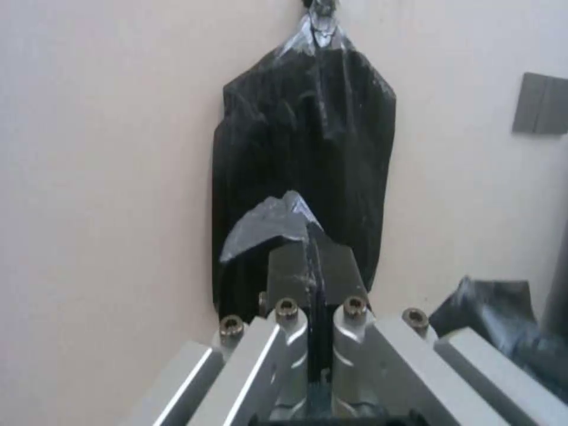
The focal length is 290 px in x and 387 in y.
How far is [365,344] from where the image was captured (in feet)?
0.30

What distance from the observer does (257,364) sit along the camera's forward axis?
7.7 cm

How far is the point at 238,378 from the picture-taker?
0.07m

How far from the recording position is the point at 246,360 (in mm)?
78

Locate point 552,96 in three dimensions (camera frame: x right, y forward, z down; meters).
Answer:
(0.554, 0.588, -0.185)

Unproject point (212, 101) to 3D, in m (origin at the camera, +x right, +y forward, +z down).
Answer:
(-0.097, 0.394, -0.118)

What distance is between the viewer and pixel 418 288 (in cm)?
59.1

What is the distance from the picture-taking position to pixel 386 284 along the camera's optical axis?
0.56m

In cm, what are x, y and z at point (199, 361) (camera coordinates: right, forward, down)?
(-2.4, 8.1, 3.1)

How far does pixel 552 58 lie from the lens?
56.8 cm

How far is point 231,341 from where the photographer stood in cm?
9.4

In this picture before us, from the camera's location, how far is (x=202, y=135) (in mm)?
397
